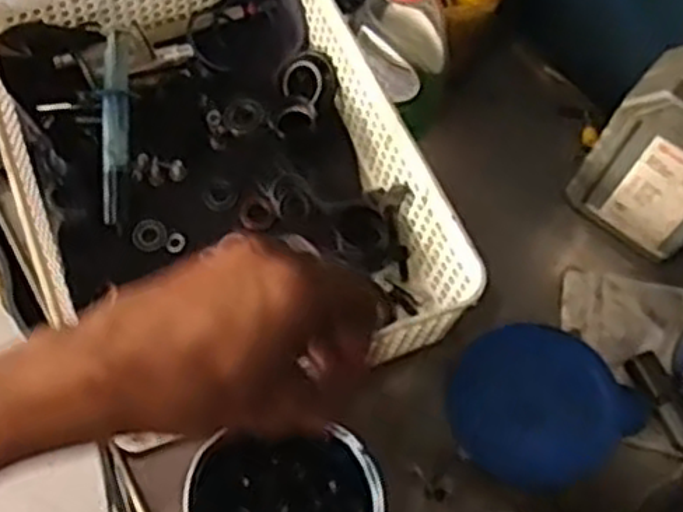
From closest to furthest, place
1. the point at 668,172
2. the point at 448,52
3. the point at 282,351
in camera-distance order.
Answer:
the point at 282,351
the point at 668,172
the point at 448,52

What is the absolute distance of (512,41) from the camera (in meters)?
0.71

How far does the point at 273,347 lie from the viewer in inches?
14.20

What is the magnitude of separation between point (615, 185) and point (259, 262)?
32.6cm

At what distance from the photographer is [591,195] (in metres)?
0.63

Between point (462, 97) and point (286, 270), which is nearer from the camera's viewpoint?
point (286, 270)

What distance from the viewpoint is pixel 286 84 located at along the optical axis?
2.198 feet

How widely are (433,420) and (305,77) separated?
0.842ft

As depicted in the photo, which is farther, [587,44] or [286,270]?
[587,44]

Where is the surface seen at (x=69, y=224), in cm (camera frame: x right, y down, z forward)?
(-18.6, -2.1, 60.5)

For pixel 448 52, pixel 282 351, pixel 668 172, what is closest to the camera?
pixel 282 351

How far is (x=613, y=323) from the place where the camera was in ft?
2.06

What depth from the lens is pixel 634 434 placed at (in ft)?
2.01

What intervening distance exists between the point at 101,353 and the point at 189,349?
0.03 m

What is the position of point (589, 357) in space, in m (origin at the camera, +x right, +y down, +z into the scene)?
(0.154, 0.063, 0.604)

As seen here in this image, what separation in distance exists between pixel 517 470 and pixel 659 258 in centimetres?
16.9

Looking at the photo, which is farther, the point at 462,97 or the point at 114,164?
the point at 462,97

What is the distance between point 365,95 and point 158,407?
32.3 cm

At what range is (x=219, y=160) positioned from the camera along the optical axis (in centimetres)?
65.2

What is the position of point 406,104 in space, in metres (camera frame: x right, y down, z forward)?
(0.044, -0.106, 0.636)

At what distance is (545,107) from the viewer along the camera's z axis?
686 millimetres

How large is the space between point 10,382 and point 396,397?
1.078ft

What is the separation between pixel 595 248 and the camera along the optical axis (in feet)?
2.12
